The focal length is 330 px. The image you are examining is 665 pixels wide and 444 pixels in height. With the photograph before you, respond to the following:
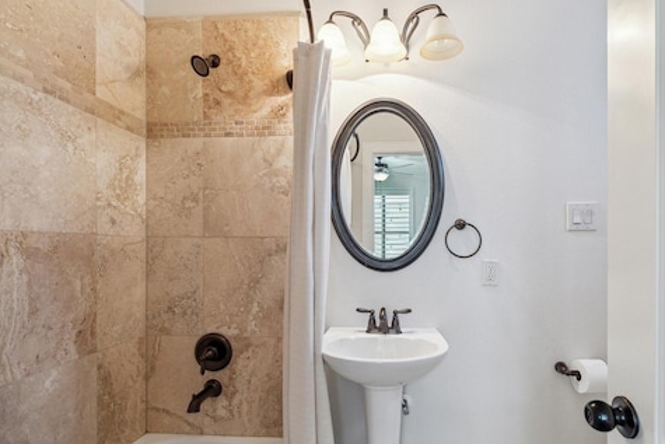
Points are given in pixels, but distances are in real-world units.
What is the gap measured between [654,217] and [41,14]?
1765 millimetres

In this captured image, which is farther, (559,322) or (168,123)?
(168,123)

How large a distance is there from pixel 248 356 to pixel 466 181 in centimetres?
126

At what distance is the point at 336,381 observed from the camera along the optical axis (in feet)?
4.90

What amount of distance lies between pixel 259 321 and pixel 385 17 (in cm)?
142

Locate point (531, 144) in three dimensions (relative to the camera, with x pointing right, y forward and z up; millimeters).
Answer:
(894, 1404, 340)

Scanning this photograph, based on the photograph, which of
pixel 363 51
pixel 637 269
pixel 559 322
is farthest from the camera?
pixel 363 51

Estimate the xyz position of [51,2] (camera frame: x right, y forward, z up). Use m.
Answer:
(-0.92, 1.32, 0.72)

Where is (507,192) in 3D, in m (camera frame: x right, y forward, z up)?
(0.79, 1.41, 0.13)

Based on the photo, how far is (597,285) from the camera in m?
1.30

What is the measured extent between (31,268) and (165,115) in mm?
820

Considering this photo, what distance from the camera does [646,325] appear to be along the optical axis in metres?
0.44

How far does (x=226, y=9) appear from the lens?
1687 mm

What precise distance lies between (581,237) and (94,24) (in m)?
2.16

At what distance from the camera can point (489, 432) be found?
1.33 meters

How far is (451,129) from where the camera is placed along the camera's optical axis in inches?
58.4

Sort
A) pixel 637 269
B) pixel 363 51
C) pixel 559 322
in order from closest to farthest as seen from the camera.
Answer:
pixel 637 269
pixel 559 322
pixel 363 51

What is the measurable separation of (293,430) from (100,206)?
1.13 metres

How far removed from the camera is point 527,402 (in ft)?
4.29

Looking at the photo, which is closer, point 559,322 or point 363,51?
point 559,322

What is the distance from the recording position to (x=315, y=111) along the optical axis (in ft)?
4.09

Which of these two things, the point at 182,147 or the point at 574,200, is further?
the point at 182,147

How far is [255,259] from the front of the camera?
1.54m
